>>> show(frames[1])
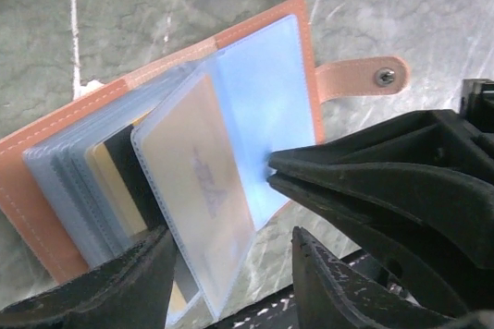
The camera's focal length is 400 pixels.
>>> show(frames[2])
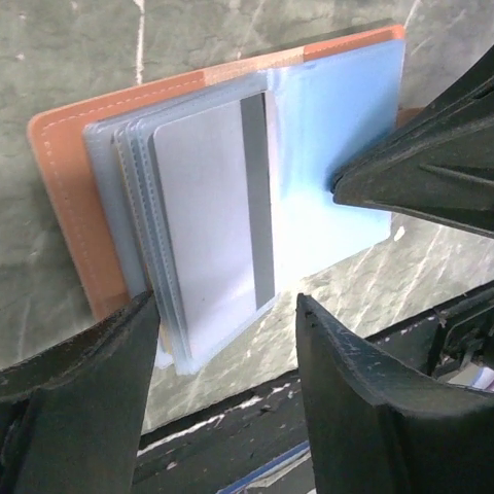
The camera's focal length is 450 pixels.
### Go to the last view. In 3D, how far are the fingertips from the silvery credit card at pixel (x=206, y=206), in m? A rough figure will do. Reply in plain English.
Straight-line range from the fingertips to the silvery credit card at pixel (x=206, y=206): 0.03 m.

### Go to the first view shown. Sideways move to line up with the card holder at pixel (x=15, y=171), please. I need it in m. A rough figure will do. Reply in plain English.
For the fingers to line up with the card holder at pixel (x=15, y=171), the hand should shift 0.07 m left.

